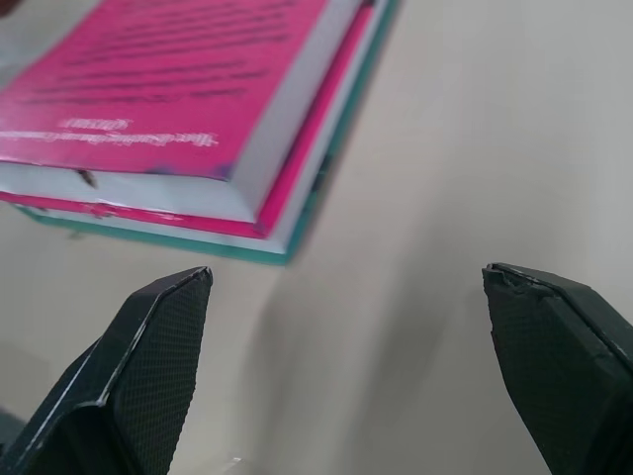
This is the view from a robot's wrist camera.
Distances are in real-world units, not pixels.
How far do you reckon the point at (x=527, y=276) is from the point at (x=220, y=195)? 8.3 centimetres
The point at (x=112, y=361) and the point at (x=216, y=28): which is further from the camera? the point at (x=216, y=28)
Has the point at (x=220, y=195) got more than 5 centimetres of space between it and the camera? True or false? true
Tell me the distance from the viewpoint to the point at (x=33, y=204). 18.0 centimetres
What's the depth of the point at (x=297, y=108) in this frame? 14.0 centimetres
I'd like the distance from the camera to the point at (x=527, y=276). 8.0 centimetres
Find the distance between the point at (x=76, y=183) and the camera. 14.5 centimetres
